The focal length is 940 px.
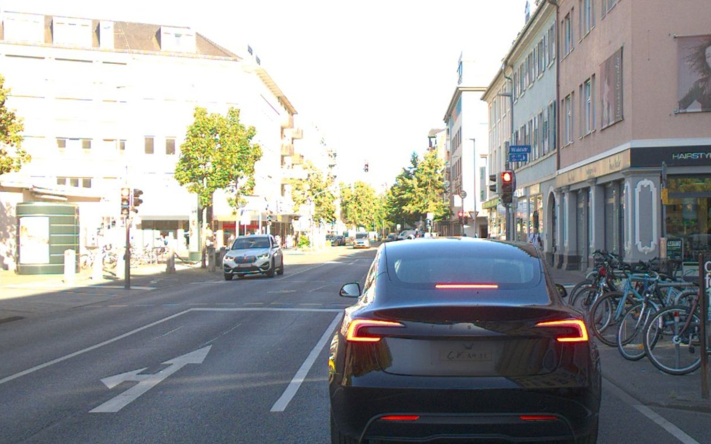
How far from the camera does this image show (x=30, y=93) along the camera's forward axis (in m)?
79.8

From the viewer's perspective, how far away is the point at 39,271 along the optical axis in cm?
3715

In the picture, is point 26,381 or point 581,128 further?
point 581,128

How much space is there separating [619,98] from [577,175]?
670cm

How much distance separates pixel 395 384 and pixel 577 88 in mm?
31105

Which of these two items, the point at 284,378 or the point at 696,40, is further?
the point at 696,40

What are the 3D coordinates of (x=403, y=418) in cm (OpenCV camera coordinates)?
(29, 114, 568)

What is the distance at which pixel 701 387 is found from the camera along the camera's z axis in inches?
348

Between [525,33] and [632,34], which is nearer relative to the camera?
[632,34]

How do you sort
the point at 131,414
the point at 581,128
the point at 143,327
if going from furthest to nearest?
the point at 581,128
the point at 143,327
the point at 131,414

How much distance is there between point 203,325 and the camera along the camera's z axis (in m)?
16.1

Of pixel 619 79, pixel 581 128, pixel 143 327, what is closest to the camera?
pixel 143 327

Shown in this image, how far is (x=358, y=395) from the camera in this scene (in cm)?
590

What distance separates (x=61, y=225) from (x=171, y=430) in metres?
31.9

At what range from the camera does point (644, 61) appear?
26776 millimetres

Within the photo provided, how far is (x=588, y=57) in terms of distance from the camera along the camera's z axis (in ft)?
108

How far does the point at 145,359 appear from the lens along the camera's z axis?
38.8 ft

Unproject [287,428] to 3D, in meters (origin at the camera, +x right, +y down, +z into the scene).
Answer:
(-0.53, 1.55, 7.45)

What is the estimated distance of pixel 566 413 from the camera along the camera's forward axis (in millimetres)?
5684

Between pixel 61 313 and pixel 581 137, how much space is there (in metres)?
20.8

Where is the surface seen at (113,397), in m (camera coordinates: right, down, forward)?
(-2.26, 1.57, 9.00)

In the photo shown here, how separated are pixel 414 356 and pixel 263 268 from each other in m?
29.4

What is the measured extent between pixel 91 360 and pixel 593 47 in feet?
80.0
